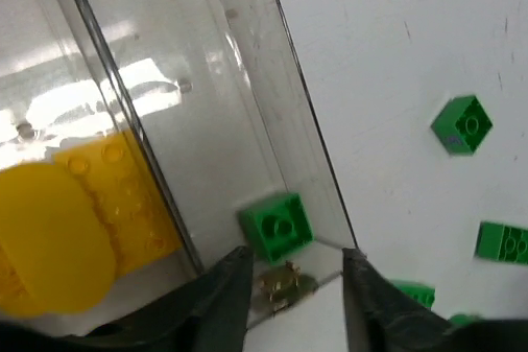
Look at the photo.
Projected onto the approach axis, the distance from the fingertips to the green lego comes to 6 cm.
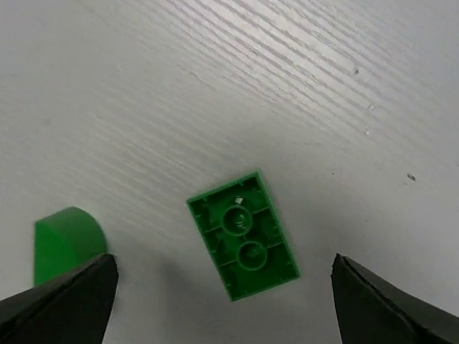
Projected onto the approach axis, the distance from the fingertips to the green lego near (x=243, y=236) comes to 2 cm.
